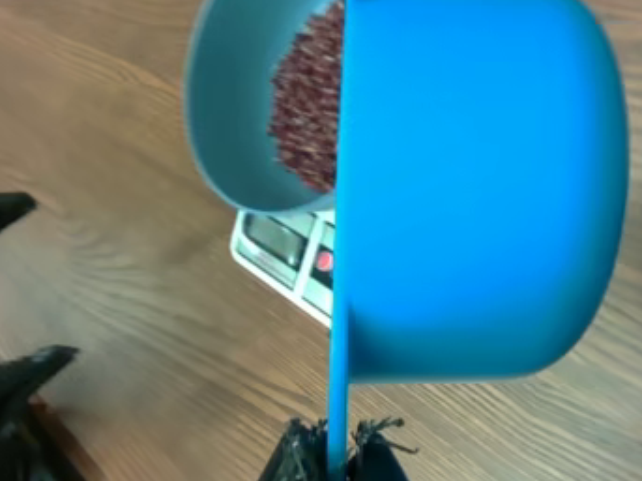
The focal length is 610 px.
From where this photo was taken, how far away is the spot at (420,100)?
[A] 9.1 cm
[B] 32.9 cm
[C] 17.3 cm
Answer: A
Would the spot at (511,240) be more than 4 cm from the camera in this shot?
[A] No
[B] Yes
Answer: B
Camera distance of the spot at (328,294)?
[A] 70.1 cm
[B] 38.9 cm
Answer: B
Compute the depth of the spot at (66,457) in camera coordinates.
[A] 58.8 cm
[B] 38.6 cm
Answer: A
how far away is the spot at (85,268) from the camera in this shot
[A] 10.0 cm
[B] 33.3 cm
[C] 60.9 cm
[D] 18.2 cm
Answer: C
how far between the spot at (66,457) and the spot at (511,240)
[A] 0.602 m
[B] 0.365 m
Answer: A
